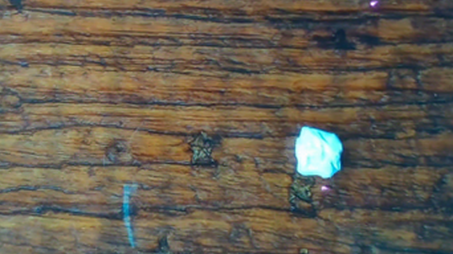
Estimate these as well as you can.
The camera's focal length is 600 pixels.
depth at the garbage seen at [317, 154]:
42.7 centimeters
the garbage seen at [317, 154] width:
3.4 centimeters
